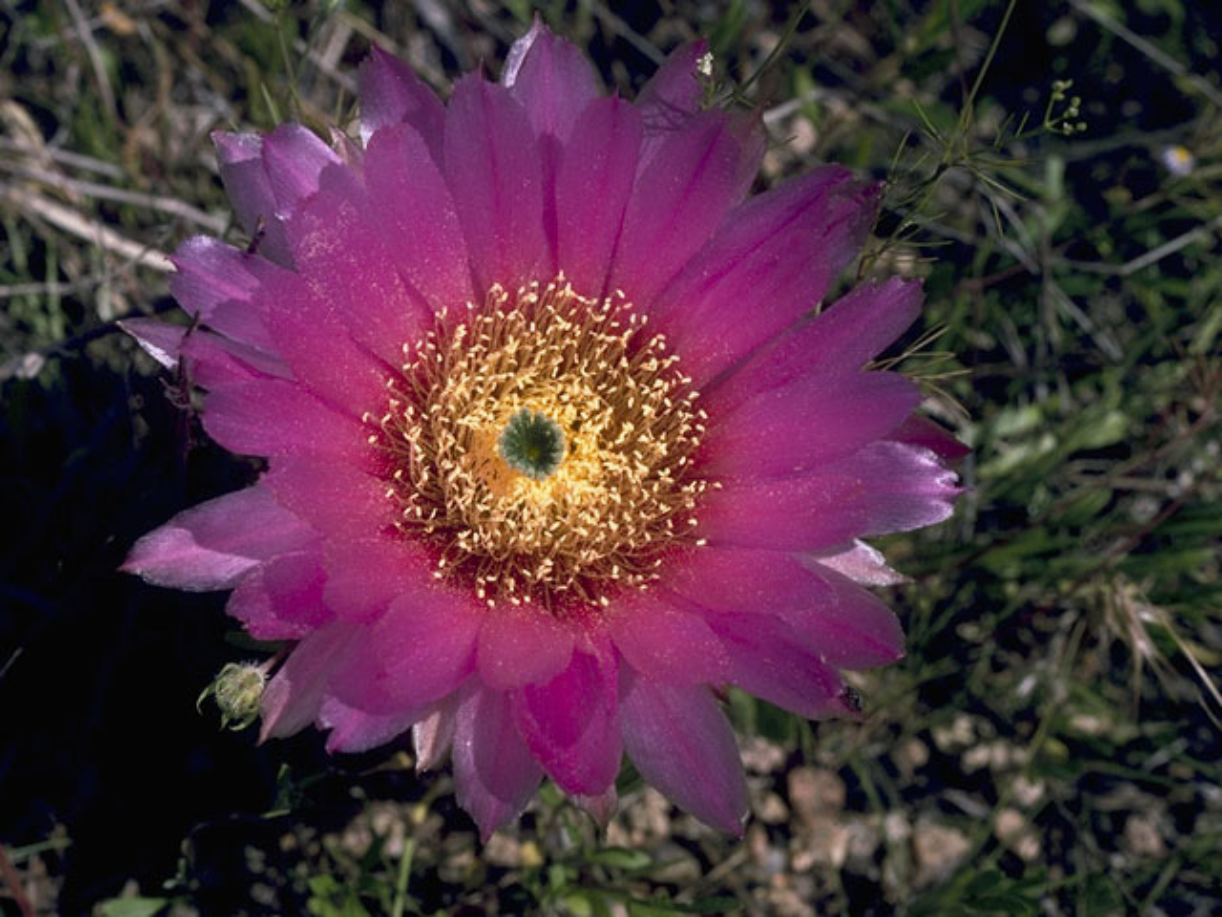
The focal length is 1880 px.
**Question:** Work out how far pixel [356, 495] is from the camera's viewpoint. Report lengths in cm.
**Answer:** roughly 17.3 cm

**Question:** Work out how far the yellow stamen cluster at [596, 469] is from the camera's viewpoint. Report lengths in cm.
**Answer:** roughly 20.3 cm

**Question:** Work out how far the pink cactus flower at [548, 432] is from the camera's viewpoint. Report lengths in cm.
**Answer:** roughly 18.7 cm

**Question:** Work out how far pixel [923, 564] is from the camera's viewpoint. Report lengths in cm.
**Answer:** roughly 23.6 cm

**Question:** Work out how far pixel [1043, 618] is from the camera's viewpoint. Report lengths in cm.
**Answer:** roughly 24.7 cm

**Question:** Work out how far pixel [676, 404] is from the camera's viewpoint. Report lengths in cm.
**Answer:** roughly 19.7 cm

